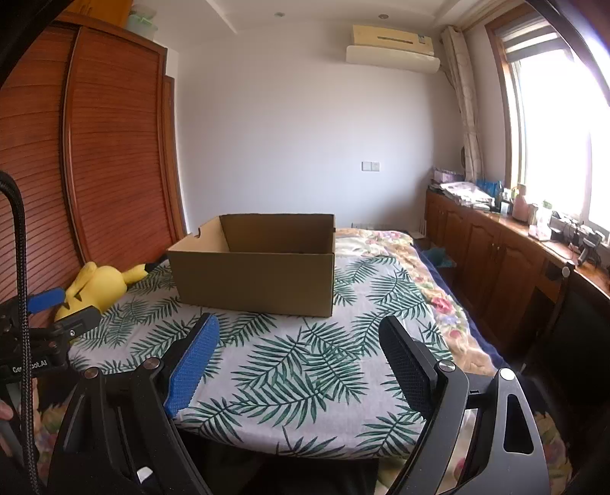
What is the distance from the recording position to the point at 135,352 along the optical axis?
0.297 meters

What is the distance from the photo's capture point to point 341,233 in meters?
1.516

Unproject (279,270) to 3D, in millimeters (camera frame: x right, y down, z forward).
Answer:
(-31, 28, 366)

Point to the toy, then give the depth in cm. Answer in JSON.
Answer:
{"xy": [99, 286], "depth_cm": 59.2}

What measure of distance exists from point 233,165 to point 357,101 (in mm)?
1347

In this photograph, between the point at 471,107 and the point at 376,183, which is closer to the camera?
the point at 471,107

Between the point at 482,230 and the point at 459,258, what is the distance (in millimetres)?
364

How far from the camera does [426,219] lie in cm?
211.8

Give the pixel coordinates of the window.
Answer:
(564, 144)

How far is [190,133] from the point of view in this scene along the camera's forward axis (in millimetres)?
2027

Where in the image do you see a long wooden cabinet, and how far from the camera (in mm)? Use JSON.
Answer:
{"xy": [495, 259], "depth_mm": 1041}

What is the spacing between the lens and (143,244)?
1.082 meters

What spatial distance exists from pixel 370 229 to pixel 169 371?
2.369 metres

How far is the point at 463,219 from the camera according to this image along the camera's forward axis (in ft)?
4.658

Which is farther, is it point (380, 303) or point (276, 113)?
point (276, 113)

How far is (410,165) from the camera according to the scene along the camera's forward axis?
197.8cm

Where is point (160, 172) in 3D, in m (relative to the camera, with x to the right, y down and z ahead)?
(-0.842, -0.487, 1.183)

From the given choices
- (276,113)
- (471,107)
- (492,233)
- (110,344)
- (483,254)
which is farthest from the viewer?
(276,113)

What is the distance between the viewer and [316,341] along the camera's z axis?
1.131ft

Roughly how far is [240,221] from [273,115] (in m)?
1.793
